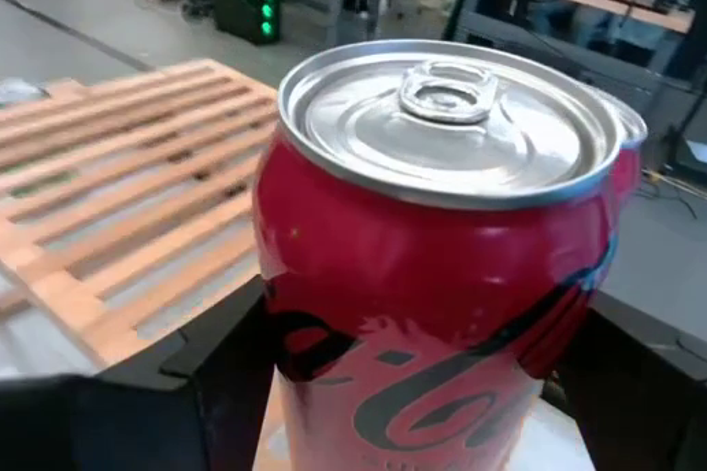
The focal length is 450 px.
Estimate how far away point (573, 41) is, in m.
2.787
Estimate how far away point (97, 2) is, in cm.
332.6
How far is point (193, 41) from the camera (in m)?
3.040
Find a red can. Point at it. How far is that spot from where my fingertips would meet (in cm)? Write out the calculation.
Where the fingertips would meet: pixel (419, 300), depth ≈ 10.9 cm
Red can: pixel (440, 252), depth ≈ 6.5 cm
Forward = object depth − fingertip depth = 6.5 − 10.9 = -4.4 cm
Right of the fingertips ≈ -0.1 cm
Down from the fingertips ≈ -1.4 cm
Straight-line distance = √(forward² + right² + down²) = √((-4.4)² + (-0.1)² + (-1.4)²) = 4.6 cm
